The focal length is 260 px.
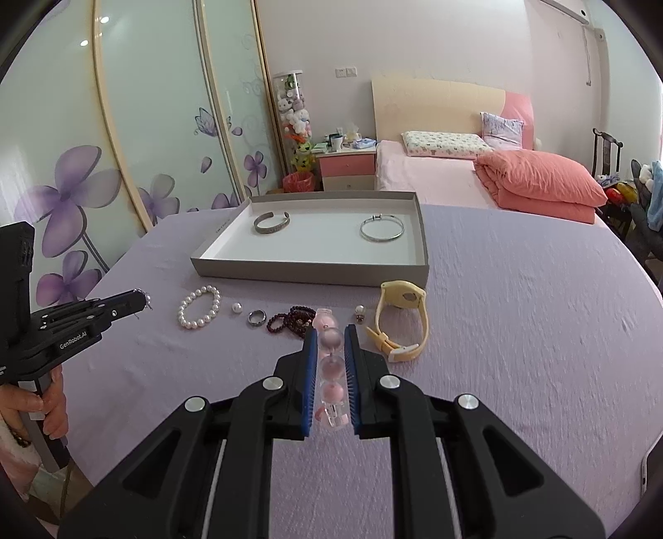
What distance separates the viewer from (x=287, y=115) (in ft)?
5.959

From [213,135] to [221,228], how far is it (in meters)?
1.249

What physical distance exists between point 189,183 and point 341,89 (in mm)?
1500

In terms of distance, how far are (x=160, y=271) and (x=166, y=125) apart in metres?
0.997

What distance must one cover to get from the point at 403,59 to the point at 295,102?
38.87 inches

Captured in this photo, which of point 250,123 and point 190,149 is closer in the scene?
point 190,149

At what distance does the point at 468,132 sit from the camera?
1.723 metres

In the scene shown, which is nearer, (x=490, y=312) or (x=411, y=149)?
(x=490, y=312)

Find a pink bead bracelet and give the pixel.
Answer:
(332, 365)

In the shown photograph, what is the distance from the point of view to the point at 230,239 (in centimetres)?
42.9

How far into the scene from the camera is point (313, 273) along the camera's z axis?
30.3 cm

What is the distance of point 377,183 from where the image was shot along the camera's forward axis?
4.696 ft

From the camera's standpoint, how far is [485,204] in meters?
1.038

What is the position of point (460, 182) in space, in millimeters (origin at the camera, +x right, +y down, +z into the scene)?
(713, -477, 1223)

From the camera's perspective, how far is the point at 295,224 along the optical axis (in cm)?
43.6

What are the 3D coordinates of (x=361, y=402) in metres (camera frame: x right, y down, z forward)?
(0.009, 0.041, 0.070)

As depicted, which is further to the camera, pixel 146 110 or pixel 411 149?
pixel 411 149

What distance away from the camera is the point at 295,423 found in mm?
62
